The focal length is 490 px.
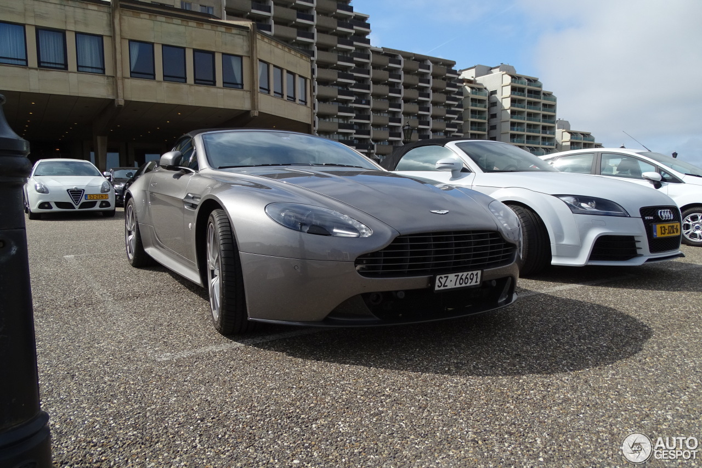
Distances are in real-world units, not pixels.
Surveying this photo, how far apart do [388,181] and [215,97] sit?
29.3m

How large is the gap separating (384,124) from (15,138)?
72757 mm

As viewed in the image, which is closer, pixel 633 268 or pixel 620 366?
pixel 620 366

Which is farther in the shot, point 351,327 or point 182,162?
point 182,162

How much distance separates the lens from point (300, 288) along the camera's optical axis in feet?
7.88

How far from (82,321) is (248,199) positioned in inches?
58.9

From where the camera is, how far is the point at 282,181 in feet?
9.66

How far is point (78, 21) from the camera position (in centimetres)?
2653

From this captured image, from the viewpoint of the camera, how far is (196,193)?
3.26 metres

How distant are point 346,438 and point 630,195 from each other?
381 centimetres

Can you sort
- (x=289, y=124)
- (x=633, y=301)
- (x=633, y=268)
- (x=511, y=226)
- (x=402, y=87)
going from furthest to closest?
1. (x=402, y=87)
2. (x=289, y=124)
3. (x=633, y=268)
4. (x=633, y=301)
5. (x=511, y=226)

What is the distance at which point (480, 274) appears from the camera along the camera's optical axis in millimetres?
2658

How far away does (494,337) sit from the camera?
2793mm

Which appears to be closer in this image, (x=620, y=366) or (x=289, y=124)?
(x=620, y=366)

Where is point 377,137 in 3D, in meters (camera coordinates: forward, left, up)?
(71.62, -3.92, 14.16)

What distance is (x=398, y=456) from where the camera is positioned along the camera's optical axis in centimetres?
162

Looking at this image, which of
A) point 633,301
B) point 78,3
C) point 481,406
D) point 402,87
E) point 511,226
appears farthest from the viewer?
point 402,87

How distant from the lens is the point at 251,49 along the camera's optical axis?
30.9 metres

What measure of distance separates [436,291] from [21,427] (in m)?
1.81

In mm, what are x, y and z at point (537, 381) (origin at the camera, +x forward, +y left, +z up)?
(2195, -842, -667)

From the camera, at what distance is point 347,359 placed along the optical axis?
249 centimetres

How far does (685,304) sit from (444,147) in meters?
3.00

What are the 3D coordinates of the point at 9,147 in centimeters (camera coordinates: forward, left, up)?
(123, 86, 22)
